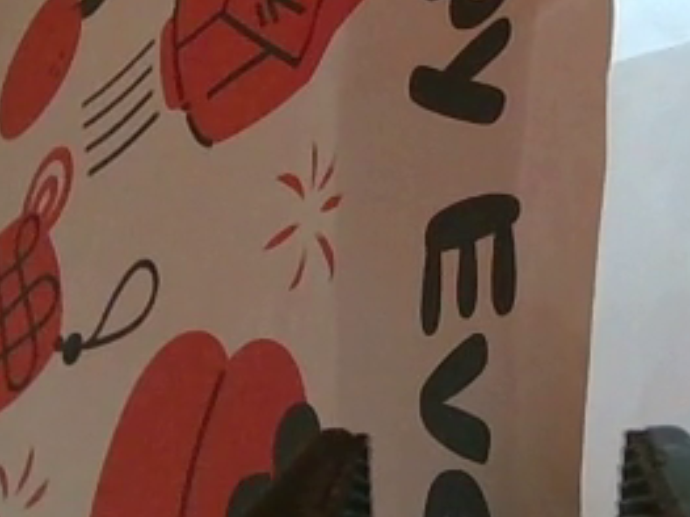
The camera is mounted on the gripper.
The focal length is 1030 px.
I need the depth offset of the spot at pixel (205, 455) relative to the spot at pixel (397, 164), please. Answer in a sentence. The depth of the spot at pixel (205, 455) exceeds that of the spot at pixel (397, 164) by 0.020 m.
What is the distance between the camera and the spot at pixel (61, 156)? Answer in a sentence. The z-distance from the camera to the spot at pixel (61, 156) is 0.191 m.
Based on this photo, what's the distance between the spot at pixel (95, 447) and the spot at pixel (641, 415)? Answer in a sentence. The vector from the spot at pixel (95, 447) to the spot at pixel (641, 415) has a length of 0.112 m.
